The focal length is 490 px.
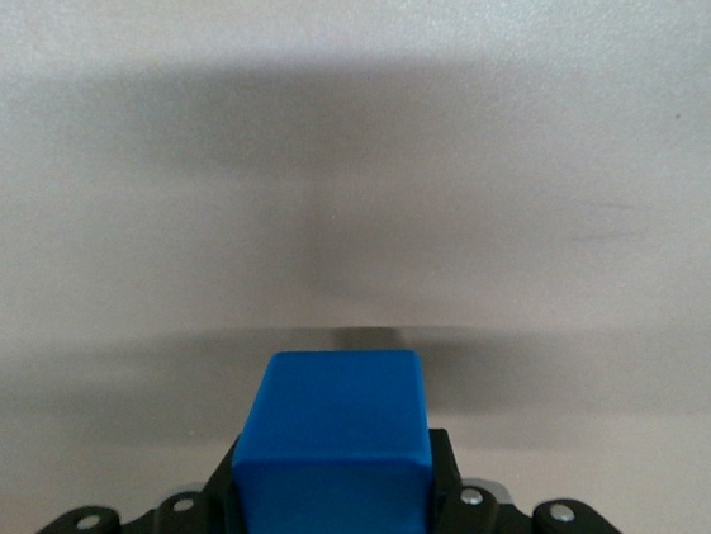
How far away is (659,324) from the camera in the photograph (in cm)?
16.6

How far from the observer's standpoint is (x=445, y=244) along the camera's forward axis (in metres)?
0.164

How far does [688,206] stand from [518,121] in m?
0.061

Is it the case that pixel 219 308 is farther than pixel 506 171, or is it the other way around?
pixel 219 308

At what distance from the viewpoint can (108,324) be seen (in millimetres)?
191

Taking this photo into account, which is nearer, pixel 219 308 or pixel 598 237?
pixel 598 237

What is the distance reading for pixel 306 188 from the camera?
0.530 ft

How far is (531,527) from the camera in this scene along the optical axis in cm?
10.6

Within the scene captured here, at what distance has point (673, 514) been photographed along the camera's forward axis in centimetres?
19.8

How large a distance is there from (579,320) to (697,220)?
49mm

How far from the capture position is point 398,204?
0.160 metres

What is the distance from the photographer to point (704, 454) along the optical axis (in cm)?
18.5

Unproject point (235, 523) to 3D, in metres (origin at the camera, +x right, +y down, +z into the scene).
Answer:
(-0.031, 0.066, 0.125)

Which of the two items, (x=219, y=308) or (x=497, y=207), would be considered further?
(x=219, y=308)

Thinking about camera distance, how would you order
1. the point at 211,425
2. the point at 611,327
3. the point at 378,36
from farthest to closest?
the point at 211,425, the point at 611,327, the point at 378,36

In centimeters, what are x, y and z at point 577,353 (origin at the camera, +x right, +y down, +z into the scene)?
(8.1, 3.1, 17.4)

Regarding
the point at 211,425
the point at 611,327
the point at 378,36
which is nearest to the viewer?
the point at 378,36

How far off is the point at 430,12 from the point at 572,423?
0.154 metres

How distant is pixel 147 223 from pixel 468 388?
13.1 centimetres

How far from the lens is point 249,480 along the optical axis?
0.121m

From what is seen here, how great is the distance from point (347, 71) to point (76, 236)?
112 mm

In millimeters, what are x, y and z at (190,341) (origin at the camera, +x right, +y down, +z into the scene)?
(-63, 29, 190)
